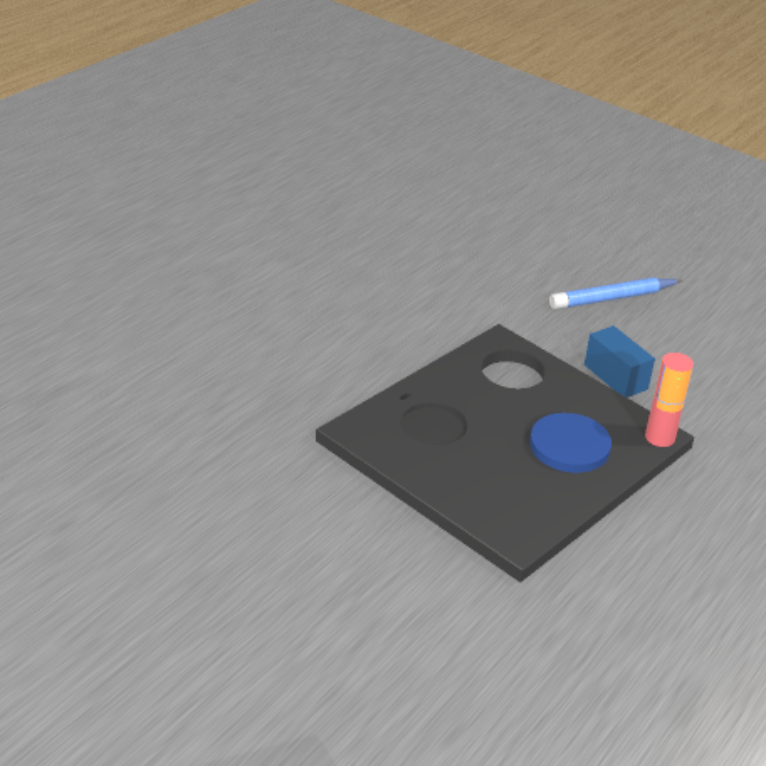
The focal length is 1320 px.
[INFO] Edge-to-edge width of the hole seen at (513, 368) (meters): 0.047
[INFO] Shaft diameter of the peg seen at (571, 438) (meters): 0.054
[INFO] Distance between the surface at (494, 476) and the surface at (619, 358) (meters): 0.149
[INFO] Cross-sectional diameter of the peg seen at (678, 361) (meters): 0.021
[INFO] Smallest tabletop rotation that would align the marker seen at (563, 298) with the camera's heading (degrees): 67
